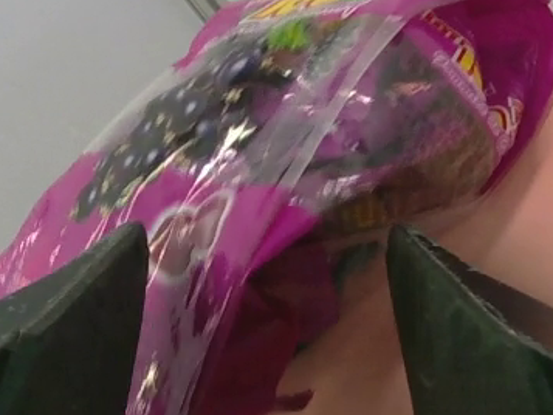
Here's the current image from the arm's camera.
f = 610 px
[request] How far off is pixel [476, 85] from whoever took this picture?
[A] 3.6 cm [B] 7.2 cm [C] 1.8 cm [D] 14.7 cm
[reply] [D] 14.7 cm
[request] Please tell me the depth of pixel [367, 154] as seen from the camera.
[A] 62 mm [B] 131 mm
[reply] [B] 131 mm
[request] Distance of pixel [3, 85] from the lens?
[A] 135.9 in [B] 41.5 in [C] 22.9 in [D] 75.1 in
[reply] [C] 22.9 in
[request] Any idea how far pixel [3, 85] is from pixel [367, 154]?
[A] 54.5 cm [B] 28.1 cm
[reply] [A] 54.5 cm
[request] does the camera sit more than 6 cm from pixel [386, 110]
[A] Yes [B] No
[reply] [A] Yes
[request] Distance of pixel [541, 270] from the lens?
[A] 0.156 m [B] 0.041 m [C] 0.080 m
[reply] [A] 0.156 m
